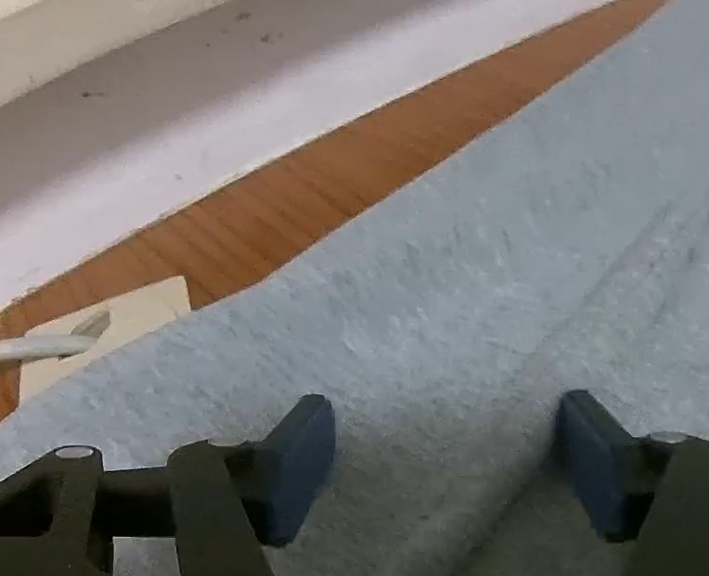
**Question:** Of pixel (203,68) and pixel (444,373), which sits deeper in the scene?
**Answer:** pixel (203,68)

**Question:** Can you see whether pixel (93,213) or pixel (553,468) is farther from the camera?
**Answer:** pixel (93,213)

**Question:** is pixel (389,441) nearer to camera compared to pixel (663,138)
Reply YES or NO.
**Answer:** YES

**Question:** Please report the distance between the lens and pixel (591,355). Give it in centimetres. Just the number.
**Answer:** 17.3

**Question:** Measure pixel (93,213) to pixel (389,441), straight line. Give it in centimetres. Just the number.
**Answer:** 17.0

